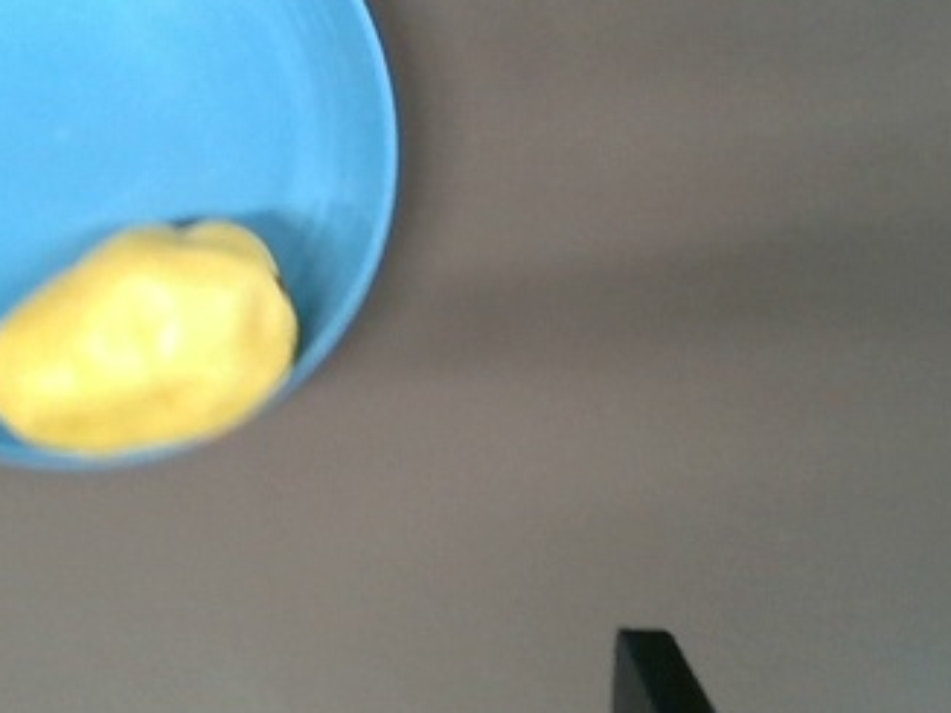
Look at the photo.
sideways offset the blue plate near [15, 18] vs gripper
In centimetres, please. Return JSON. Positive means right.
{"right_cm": -8.9}
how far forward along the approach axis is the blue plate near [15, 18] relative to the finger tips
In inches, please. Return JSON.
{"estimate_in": 6.8}
